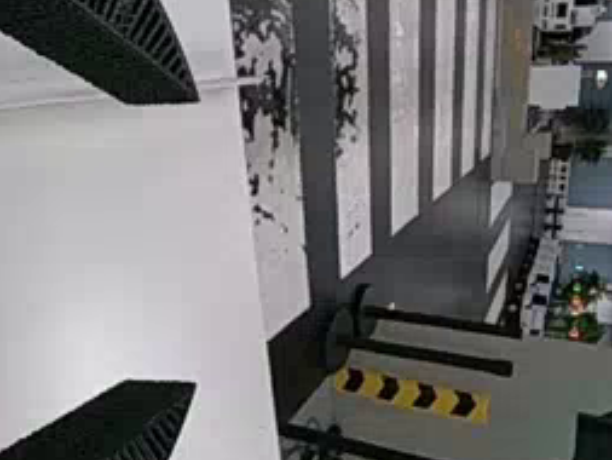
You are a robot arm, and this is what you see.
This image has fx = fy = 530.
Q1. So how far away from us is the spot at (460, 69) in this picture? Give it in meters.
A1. 4.446 meters.

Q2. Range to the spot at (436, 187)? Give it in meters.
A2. 4.145 meters.

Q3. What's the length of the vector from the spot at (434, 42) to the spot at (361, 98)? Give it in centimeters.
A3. 133.9 centimeters.

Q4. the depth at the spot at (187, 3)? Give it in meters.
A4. 0.518 meters.

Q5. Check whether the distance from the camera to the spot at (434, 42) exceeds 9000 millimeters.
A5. No.

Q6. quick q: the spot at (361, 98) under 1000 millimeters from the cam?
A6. No.

